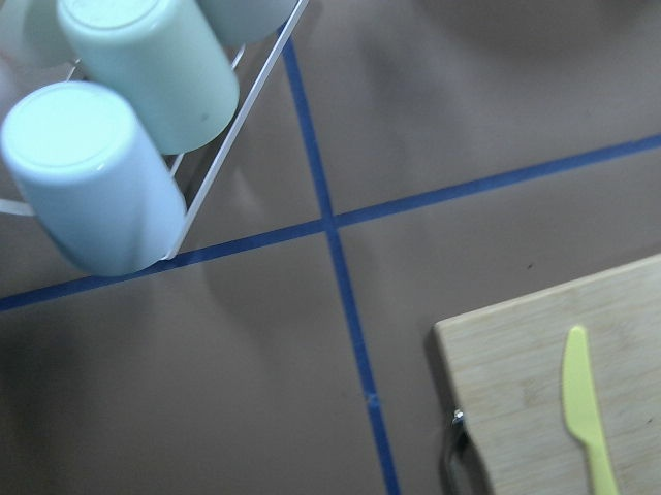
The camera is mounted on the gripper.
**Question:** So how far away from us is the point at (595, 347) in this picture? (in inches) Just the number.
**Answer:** 13.2

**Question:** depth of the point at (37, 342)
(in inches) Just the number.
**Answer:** 14.2

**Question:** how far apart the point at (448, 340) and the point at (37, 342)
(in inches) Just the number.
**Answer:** 12.0

